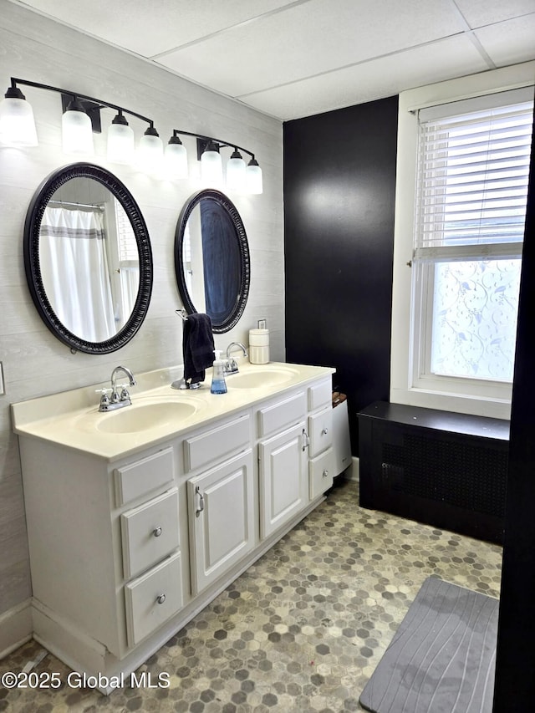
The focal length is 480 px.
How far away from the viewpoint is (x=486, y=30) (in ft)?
6.52

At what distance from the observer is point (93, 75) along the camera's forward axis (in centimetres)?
196

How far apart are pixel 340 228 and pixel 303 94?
78 centimetres

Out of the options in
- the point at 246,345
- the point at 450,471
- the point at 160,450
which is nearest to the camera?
the point at 160,450

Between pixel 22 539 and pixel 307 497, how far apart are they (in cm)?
140

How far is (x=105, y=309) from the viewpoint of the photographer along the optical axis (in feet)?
6.78

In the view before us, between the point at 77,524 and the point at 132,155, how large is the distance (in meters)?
1.48

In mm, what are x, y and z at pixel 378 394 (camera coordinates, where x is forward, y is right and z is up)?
(3002, 694, -241)

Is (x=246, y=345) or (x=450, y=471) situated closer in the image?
(x=450, y=471)

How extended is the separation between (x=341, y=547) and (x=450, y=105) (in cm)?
236

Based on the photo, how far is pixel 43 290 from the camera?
1824 mm

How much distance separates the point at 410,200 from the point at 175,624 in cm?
241

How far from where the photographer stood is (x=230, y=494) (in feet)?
6.64

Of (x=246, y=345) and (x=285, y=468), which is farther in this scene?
(x=246, y=345)

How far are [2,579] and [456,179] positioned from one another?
2.81 metres

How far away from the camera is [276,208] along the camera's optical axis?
3.13m

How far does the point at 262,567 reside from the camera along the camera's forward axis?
2.27m

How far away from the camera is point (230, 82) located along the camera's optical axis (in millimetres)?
2445

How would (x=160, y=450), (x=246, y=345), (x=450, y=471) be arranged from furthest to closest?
(x=246, y=345) > (x=450, y=471) > (x=160, y=450)

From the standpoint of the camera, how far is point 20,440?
70.8 inches

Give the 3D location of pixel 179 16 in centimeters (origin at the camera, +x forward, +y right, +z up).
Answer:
(180, -33, 128)

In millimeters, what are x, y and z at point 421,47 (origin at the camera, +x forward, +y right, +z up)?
(2129, 686, 1375)
